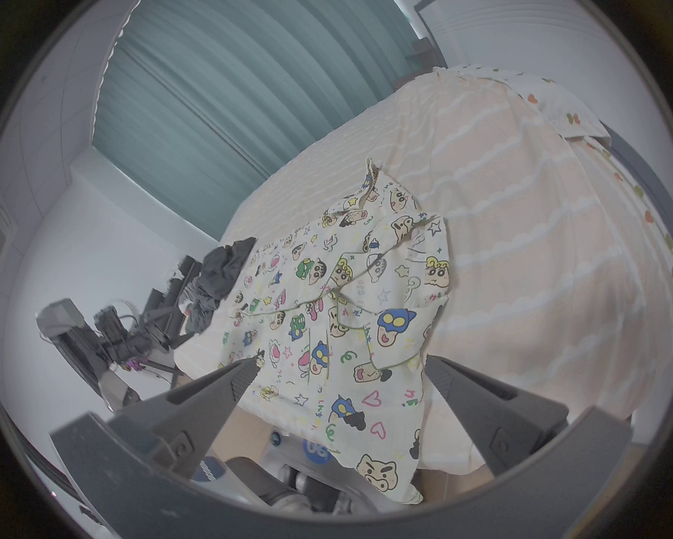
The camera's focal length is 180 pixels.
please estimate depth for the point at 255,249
Depth: 69.1 cm.
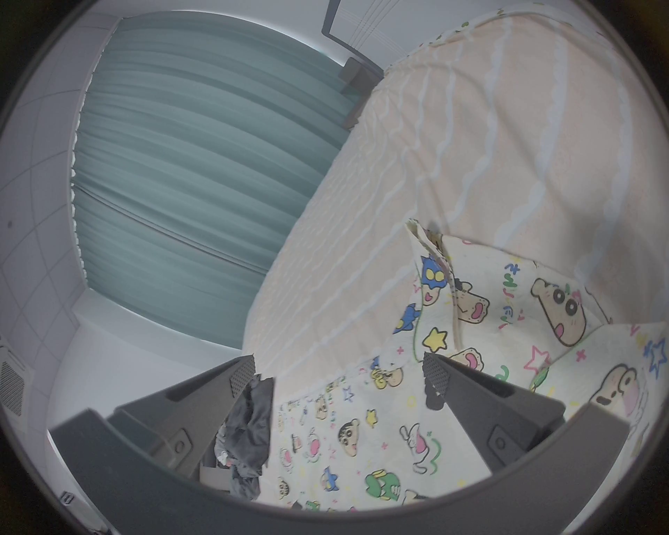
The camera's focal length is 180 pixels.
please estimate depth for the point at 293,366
Depth: 41.2 cm.
